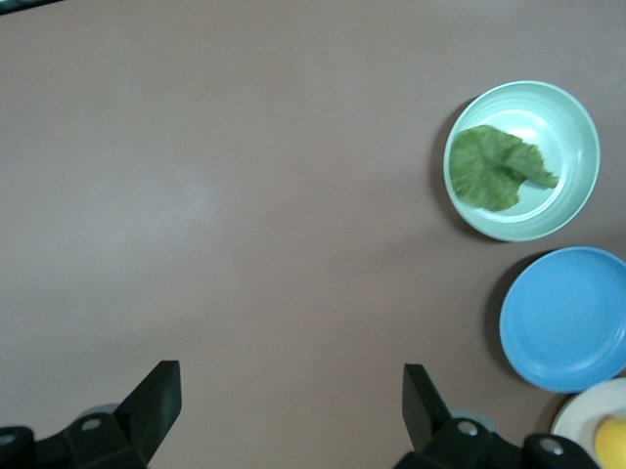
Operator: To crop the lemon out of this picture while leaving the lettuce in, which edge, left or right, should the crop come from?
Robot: right
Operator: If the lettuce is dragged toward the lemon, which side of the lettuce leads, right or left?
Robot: right
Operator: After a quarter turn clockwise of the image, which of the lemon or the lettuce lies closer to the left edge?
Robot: the lemon
